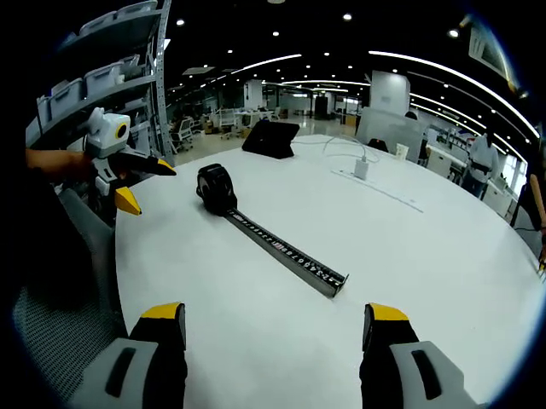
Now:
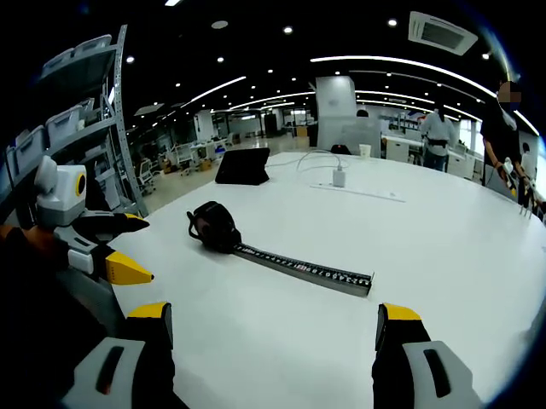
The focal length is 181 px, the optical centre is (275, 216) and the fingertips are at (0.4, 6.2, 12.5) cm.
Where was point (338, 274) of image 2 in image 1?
[311, 264]
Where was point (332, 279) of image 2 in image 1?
[302, 267]
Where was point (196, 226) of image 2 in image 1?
[199, 184]
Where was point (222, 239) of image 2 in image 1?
[218, 200]
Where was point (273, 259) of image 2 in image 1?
[256, 230]
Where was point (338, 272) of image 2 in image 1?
[312, 261]
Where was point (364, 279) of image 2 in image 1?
[336, 278]
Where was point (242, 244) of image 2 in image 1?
[236, 210]
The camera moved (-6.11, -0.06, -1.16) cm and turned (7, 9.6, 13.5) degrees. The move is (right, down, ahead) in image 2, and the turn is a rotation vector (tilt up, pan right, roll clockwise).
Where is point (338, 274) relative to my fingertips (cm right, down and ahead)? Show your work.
In image 1: (311, 264)
Lens distortion: too large to triangulate
Depth by eye ~ 22.8 cm
Right of the camera ~ 8.6 cm
Down from the camera ~ 7.9 cm
From the fingertips = (right, down, depth) - fingertips = (8.6, 7.9, 22.8) - (0.4, 6.2, 12.5) = (8.2, 1.7, 10.3) cm
Would the fingertips close on that exact spot? no
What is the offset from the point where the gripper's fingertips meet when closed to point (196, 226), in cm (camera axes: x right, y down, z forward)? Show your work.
In image 1: (199, 184)
Lens distortion: small
Corrected for the turn = (199, 184) rotated by (-7, -9.6, -13.5) degrees = (158, 228)
Parallax in x = 158 - 196 = -38 px
Pixels from centre = 158 - 275 = -117 px
Depth = (focal length * move right - pixels from centre * move ahead) / parallax = (181 * (-6.11) - (-117) * (-1.16)) / (-38) = (-1105.91 - 135.72) / (-38) = -1241.63 / (-38) = 32.7 cm
Right of the camera ~ -15.2 cm
Down from the camera ~ 1.8 cm
From the fingertips = (right, down, depth) - fingertips = (-15.2, 1.8, 32.7) - (0.4, 6.2, 12.5) = (-15.6, -4.4, 20.2) cm
Would the fingertips close on that exact spot? no
